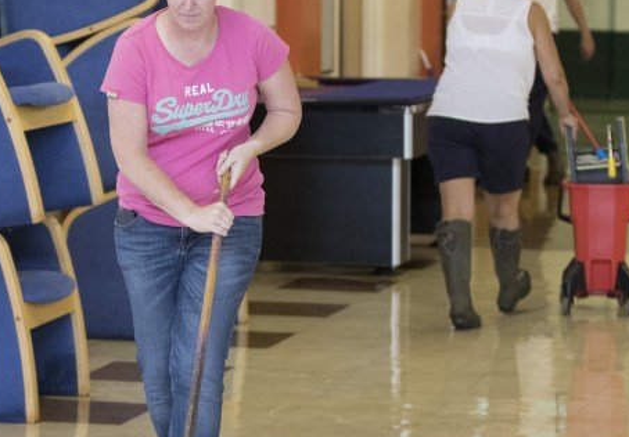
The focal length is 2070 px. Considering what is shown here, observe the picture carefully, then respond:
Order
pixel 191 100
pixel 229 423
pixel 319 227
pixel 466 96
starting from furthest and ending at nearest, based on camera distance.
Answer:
pixel 319 227
pixel 466 96
pixel 229 423
pixel 191 100

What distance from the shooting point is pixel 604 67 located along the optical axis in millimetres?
19938

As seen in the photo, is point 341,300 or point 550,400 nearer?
point 550,400

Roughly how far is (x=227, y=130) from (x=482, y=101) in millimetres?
3335

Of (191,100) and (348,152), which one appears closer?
(191,100)

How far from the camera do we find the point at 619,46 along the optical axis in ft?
64.9

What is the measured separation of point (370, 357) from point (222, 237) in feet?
9.70

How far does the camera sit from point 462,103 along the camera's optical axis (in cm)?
784

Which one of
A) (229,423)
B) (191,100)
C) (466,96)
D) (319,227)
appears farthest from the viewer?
(319,227)

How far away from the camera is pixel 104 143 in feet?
23.8

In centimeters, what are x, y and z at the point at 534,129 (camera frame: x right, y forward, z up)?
(112, 1063, 46)

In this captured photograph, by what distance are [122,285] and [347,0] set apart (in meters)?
5.13

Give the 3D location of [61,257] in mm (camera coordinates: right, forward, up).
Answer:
(-831, 6790, -130)

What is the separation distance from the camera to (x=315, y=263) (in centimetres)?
944

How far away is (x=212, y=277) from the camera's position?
4397 mm

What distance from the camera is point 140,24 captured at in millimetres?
4602

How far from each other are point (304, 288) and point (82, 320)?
7.59ft

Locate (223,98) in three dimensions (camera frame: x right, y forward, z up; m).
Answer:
(-0.20, 4.58, 0.26)

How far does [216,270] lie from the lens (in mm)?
4491

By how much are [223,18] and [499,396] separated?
241cm

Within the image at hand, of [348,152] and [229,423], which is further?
[348,152]

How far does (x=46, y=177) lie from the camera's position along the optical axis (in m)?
6.45

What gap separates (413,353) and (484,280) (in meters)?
1.81
